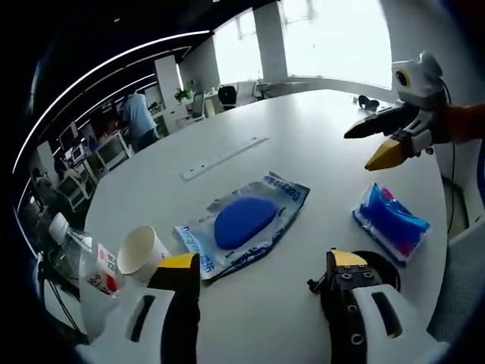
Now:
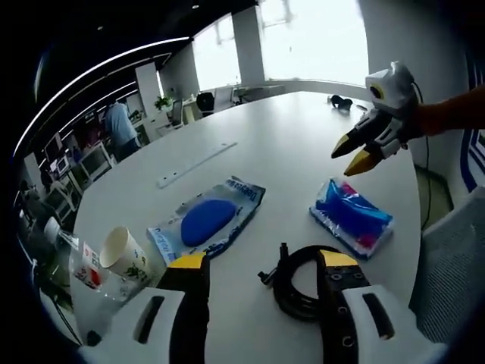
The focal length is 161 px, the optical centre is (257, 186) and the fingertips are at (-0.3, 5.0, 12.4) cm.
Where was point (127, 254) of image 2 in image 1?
[153, 259]
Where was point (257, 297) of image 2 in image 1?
[302, 305]
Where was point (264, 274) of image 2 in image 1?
[313, 281]
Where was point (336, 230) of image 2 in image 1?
[378, 236]
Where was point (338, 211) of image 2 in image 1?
[380, 216]
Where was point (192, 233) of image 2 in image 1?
[229, 234]
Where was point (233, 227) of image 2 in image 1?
[277, 229]
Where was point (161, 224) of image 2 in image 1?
[190, 222]
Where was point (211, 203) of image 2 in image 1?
[249, 201]
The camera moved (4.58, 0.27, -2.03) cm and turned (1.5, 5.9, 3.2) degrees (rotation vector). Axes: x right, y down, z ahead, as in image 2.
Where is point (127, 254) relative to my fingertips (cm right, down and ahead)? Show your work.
Match in image 1: (153, 259)
Lens distortion: too large to triangulate
Depth ~ 14.9 cm
Right of the camera ~ -17.5 cm
Down from the camera ~ 9.1 cm
Offset = (right, down, depth) - fingertips = (-17.5, 9.1, 14.9) - (-0.3, 5.0, 12.4) = (-17.2, 4.1, 2.5) cm
Between the fingers? no
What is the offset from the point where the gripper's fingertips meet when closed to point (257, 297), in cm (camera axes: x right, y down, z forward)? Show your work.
Match in image 1: (302, 305)
Lens distortion: too large to triangulate
Depth ~ 16.7 cm
Right of the camera ~ 0.0 cm
Down from the camera ~ 13.9 cm
Offset = (right, down, depth) - fingertips = (0.0, 13.9, 16.7) - (-0.3, 5.0, 12.4) = (0.3, 8.9, 4.3) cm
Between the fingers? no
